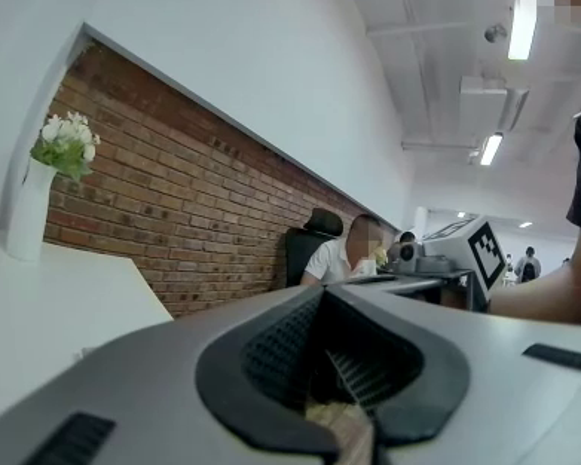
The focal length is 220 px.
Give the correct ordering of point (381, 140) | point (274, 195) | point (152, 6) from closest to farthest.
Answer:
point (152, 6), point (274, 195), point (381, 140)

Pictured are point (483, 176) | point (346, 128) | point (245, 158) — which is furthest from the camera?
point (483, 176)

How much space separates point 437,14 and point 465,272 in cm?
240.9

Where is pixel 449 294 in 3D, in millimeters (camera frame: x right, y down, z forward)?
(125, 57, 158)

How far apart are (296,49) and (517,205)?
4927mm

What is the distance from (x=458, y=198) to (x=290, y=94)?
437.5 cm

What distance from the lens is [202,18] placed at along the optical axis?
0.601 meters

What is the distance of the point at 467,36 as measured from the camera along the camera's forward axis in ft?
3.911

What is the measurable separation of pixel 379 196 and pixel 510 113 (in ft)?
5.991

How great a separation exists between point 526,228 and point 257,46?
18.902ft

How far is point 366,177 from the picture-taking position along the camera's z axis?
7.133ft

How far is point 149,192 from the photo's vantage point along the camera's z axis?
2.747ft

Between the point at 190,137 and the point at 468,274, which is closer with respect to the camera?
the point at 468,274

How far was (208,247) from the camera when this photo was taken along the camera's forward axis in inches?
44.61

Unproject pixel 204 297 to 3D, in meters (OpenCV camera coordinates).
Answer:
(-0.456, 0.355, 1.197)

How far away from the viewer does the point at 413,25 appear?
1193 mm

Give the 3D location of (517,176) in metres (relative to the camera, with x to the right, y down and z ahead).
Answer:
(4.491, -0.884, 3.038)

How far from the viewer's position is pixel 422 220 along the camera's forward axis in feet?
13.944

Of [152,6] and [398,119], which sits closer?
[152,6]

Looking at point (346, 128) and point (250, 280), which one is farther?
point (346, 128)

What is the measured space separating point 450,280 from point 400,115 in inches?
132.64

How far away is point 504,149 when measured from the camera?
2783 millimetres

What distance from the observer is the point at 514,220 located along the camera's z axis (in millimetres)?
3200
